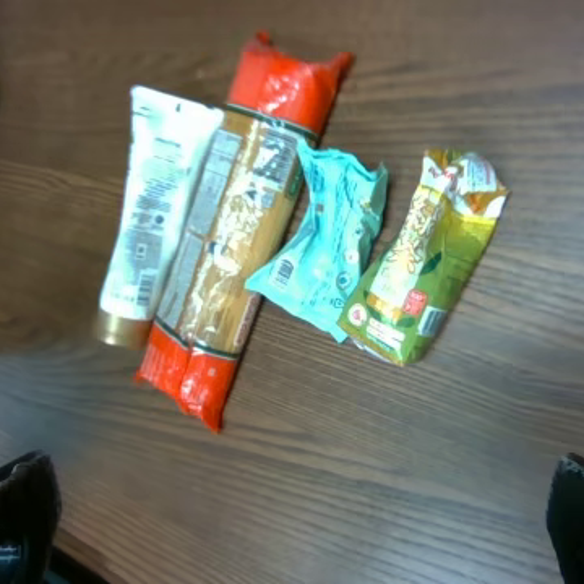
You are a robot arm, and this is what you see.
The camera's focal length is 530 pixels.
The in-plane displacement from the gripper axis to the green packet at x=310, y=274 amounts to 0.2 in to the right and 2.9 in down.
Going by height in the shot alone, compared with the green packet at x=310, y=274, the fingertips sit lower.
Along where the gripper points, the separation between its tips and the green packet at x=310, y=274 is 10.7 in.
